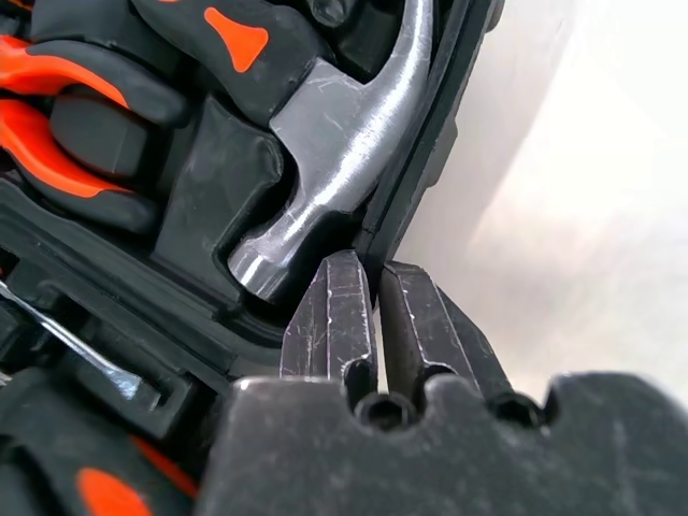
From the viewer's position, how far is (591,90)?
0.470ft

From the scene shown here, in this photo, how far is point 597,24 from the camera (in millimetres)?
143

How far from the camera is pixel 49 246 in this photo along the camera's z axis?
0.376ft

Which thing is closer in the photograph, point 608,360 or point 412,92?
point 412,92

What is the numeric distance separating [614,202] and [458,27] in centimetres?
8.9

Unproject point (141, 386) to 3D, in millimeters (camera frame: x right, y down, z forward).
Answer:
(-52, 35, 110)

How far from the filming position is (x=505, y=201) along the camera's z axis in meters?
0.151

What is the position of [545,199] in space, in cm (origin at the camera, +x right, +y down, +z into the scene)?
(7.2, -1.9, 14.7)

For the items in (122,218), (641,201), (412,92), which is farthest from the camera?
(641,201)

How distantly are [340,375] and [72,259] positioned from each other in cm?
9.3

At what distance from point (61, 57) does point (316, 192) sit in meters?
0.104

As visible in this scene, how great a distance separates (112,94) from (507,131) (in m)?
0.132

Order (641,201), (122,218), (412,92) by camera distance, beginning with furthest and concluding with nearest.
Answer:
(641,201) > (122,218) > (412,92)

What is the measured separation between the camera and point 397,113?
0.293 feet

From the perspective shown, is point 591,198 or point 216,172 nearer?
point 216,172

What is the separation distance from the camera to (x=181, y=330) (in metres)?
0.104

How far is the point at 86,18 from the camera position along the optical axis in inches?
5.37

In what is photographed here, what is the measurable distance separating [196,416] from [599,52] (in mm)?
173

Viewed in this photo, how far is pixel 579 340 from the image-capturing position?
14.4cm

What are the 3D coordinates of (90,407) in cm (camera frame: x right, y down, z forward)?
(-7.2, 4.5, 12.1)

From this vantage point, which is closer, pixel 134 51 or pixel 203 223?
pixel 203 223

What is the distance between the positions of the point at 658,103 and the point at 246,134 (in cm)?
13.2

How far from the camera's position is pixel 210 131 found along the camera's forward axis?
0.357 feet
